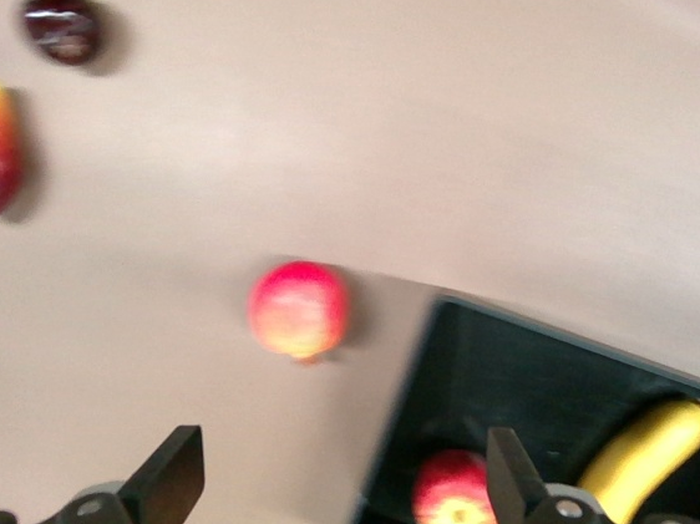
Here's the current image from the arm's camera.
Question: In the gripper frame, what is the left/right and up/down move toward the dark purple fruit located at column 60, row 16? (Unit: mm)
Answer: left by 238 millimeters, then up by 242 millimeters

Question: Would the hand remain short of the dark purple fruit located at column 60, row 16 following a 420 millimeters forward move along its axis? Reply YES or NO.
Answer: NO

Question: What's the z-distance of the red pomegranate located at column 300, row 299 from the camera? (Unit: mm)
Answer: 368 millimeters

